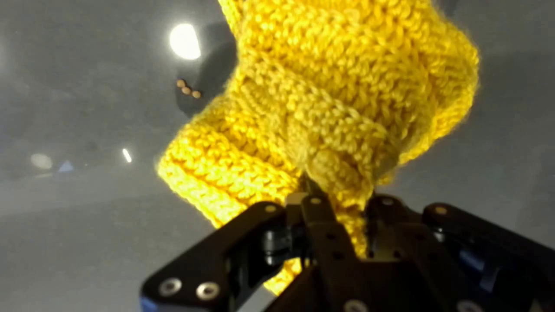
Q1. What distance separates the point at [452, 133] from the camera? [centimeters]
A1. Maybe 26.0 cm.

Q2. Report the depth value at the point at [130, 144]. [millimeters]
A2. Approximately 249 mm.

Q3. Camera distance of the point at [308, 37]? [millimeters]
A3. It's 138 mm away.

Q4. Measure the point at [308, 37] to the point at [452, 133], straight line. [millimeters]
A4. Around 181 mm.

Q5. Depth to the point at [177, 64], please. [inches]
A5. It's 8.5 in away.

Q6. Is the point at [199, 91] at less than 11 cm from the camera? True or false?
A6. False.

